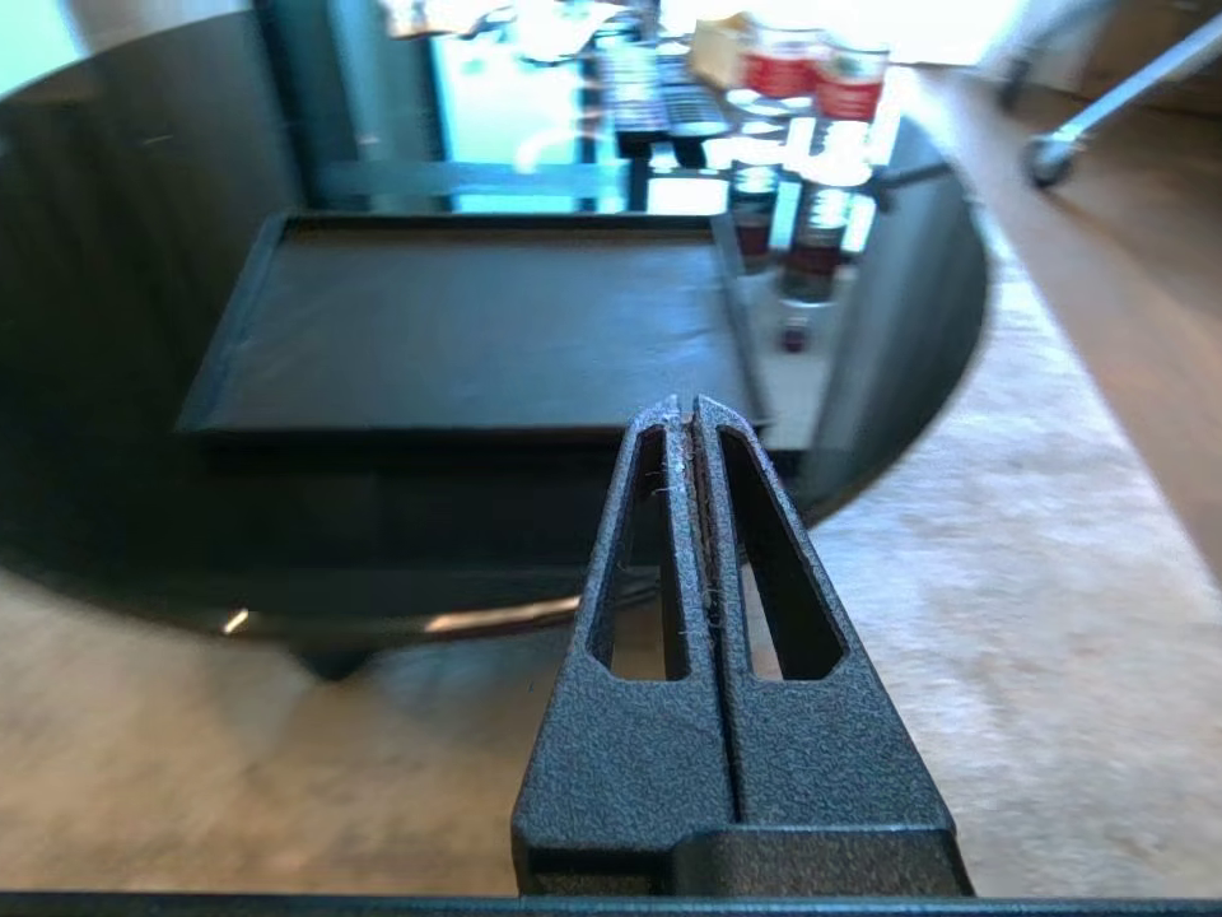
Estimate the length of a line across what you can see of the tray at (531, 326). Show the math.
Actual size ≈ 36.8 cm
Opposite edges: (218, 325), (744, 328)
Apparent size = √((744 − 218)² + (328 − 325)²) = 526 px
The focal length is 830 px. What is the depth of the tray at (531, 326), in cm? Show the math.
Depth = focal length × actual size ÷ apparent size = 830 × 36.8 ÷ 526 = 58.1 cm
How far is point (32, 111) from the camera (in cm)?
78.9
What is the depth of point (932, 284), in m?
0.644
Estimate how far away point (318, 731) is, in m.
0.840
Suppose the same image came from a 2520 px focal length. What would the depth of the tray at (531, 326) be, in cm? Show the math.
Depth = focal length × actual size ÷ apparent size = 2520 × 36.8 ÷ 526 = 176.3 cm
